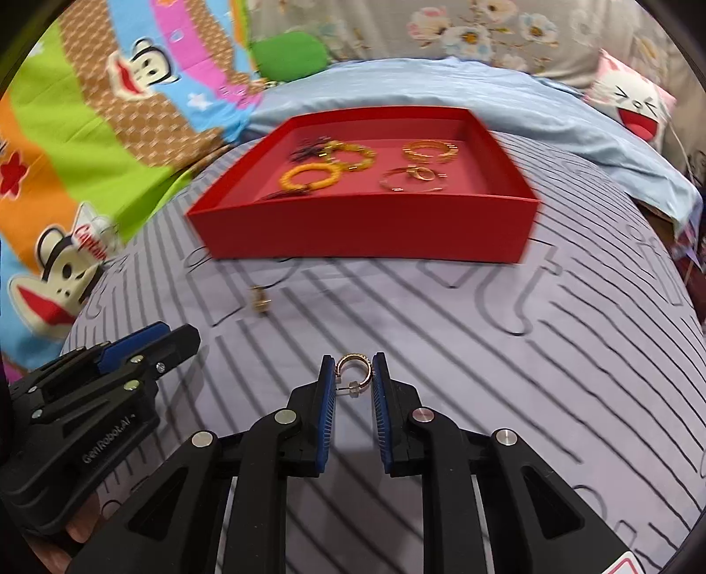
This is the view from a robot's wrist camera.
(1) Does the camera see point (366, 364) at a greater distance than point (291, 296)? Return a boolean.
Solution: False
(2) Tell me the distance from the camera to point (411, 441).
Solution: About 7.0 centimetres.
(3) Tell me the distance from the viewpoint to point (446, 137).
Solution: About 30.0 centimetres.
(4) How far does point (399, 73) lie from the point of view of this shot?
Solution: About 61.6 centimetres.
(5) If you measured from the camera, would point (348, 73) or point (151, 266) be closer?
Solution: Point (151, 266).
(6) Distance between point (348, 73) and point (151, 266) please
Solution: About 91.4 centimetres.
